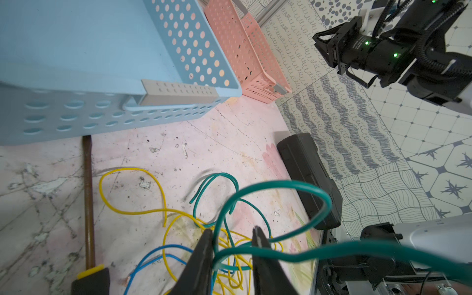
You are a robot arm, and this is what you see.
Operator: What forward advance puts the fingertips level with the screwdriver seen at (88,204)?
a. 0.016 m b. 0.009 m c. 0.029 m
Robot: c
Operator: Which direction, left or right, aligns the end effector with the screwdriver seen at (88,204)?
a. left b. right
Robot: a
